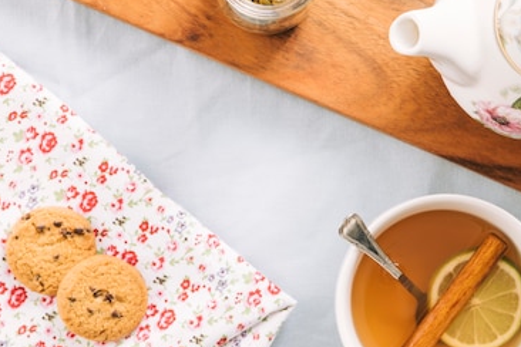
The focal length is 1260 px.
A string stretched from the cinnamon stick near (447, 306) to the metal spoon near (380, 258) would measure 5.1 centimeters.
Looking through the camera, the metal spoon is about 65.5 centimeters away.
